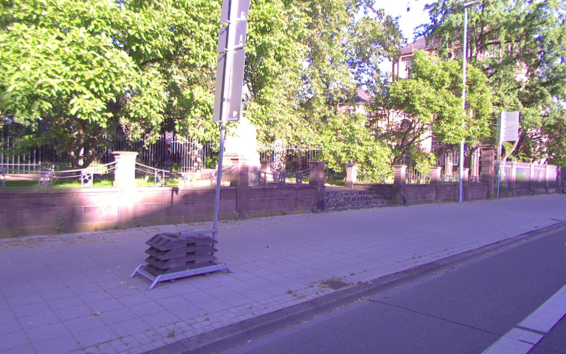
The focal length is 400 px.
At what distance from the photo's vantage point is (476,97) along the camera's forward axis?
66.0 ft

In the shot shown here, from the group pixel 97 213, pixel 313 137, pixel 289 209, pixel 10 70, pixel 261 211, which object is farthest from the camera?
pixel 313 137

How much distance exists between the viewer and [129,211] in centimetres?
773

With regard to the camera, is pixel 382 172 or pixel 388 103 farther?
pixel 388 103

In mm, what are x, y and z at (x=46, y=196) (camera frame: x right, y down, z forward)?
(-4161, 335, 6701)

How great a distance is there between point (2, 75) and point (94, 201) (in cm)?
258

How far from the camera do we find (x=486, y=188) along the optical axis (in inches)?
834

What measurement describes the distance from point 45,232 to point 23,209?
1.76 ft

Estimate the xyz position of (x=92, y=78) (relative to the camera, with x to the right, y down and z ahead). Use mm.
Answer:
(-2867, -1418, 5747)

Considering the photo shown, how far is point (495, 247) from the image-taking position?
26.8 feet

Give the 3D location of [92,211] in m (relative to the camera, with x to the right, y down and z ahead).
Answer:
(-3.61, 0.62, 7.28)

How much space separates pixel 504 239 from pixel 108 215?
8.29m

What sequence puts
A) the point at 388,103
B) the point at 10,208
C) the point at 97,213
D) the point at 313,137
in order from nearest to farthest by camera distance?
the point at 10,208 → the point at 97,213 → the point at 388,103 → the point at 313,137

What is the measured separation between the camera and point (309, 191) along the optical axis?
11607 mm

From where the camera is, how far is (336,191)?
1425 centimetres

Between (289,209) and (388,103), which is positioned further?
(388,103)

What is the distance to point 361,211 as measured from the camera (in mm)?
12470

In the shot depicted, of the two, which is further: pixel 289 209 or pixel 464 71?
pixel 464 71

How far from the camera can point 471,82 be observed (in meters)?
19.0

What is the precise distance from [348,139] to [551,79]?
15050 mm

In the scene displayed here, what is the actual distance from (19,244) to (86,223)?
1.40 m

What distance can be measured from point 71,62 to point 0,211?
2.74m

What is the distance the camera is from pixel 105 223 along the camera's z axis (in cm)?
745
